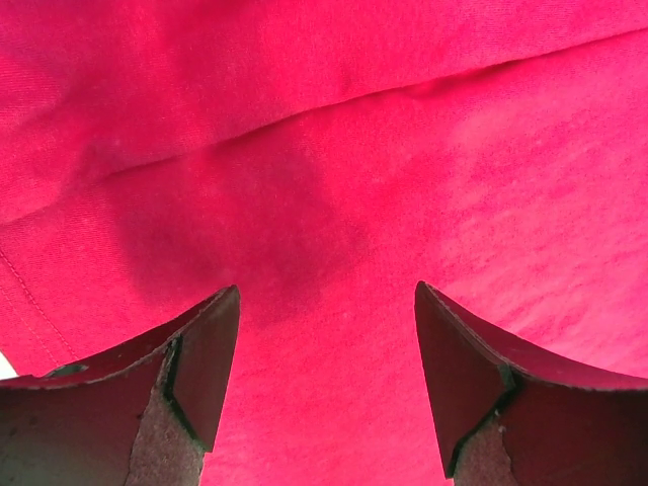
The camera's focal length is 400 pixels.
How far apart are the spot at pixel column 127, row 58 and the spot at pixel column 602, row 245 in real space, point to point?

0.224 metres or so.

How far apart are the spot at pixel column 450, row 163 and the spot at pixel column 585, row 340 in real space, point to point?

0.144 metres or so.

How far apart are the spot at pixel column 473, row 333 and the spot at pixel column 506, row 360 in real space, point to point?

0.017 metres or so.

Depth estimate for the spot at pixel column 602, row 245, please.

It's about 0.199 metres away.

